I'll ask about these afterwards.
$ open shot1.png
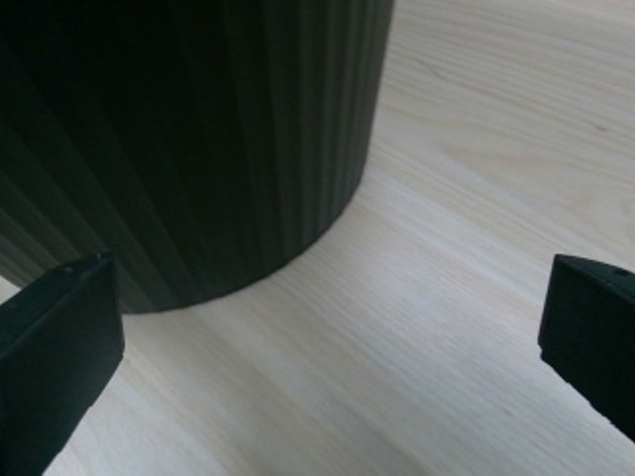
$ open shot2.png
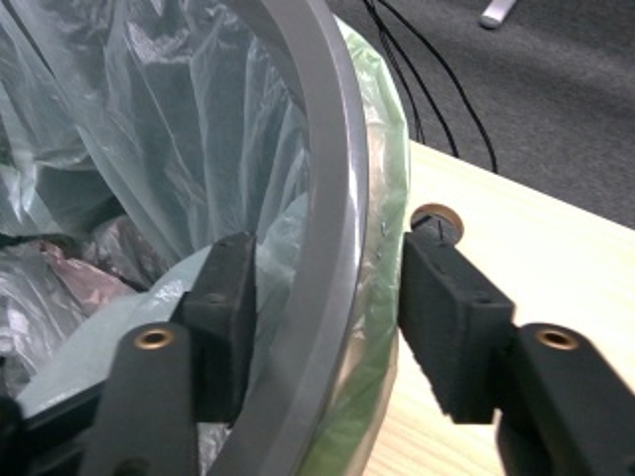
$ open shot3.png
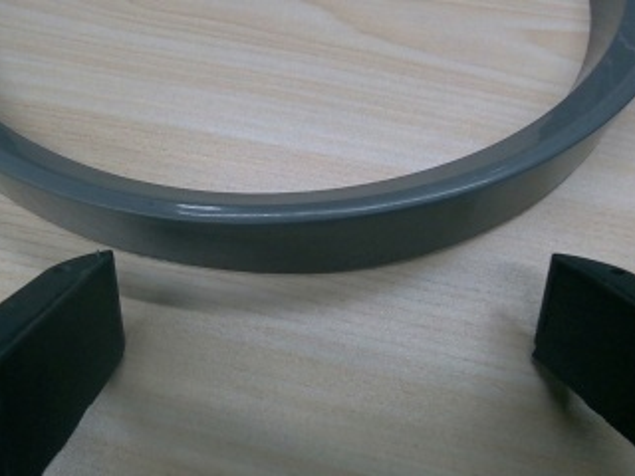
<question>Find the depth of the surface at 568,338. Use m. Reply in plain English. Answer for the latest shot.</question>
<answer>0.080 meters from the camera.</answer>
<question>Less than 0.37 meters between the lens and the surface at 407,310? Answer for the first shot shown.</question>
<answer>yep</answer>
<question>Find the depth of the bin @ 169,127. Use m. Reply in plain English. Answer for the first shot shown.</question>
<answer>It's about 0.095 meters away.</answer>
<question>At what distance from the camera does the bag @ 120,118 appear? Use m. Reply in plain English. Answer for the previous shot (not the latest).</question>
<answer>About 0.189 meters from the camera.</answer>
